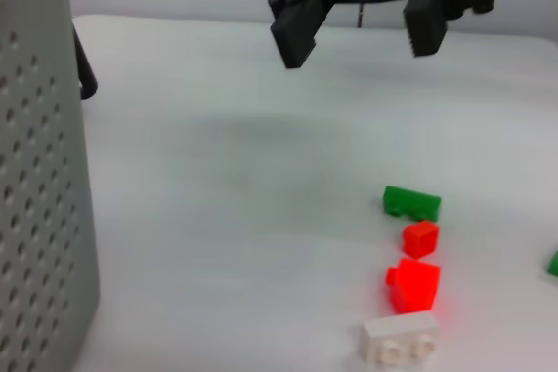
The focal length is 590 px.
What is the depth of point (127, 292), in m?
0.292
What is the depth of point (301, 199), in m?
0.371
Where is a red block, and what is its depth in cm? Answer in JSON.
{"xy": [414, 280], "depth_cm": 28.1}
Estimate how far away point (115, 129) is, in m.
0.464
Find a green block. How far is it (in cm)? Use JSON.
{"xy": [418, 206], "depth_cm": 34.3}
